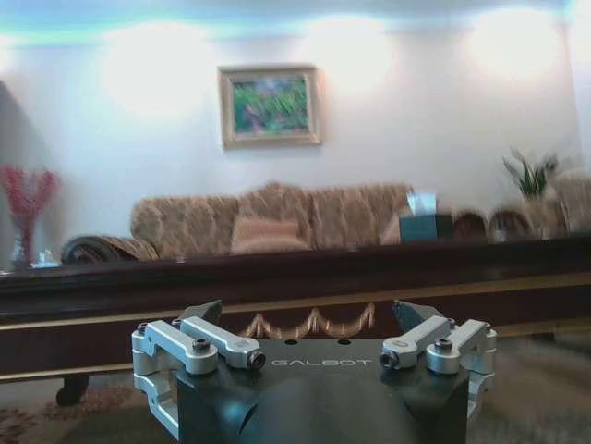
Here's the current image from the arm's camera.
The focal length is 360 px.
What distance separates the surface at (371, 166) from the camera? 116.2in
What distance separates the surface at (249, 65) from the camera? 117.6in
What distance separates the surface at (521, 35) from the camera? 123.2in
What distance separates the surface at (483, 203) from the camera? 116.5in
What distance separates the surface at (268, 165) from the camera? 115.1in
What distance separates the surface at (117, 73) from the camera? 115.4in
